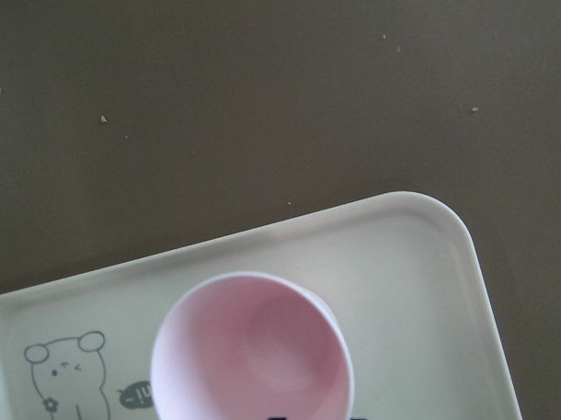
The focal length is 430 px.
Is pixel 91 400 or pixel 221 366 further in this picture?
pixel 91 400

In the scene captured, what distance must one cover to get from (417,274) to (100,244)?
18.8cm

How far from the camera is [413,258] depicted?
8.84 inches

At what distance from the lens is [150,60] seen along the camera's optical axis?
0.846 ft

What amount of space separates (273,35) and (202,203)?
10.5 centimetres

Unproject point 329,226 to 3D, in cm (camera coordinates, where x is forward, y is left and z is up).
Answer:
(23.3, -2.7, -0.9)

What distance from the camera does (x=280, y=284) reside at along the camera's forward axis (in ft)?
0.771

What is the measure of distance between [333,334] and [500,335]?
0.085m

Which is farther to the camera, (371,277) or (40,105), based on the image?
(40,105)

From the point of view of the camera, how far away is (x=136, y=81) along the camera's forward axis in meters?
0.260

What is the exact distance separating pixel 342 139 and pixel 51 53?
19.4 cm

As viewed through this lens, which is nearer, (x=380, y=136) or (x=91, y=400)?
(x=380, y=136)

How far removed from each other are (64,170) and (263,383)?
179 millimetres

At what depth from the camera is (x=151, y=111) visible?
0.257 meters

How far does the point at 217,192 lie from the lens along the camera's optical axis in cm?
24.9

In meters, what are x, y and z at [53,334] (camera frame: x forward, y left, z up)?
(0.269, 0.144, -0.079)

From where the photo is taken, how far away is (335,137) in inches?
9.25

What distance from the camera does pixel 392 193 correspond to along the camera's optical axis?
0.221m

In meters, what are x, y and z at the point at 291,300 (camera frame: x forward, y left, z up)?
(0.236, -0.006, -0.050)

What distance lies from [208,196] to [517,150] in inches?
6.60

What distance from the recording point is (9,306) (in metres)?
0.271
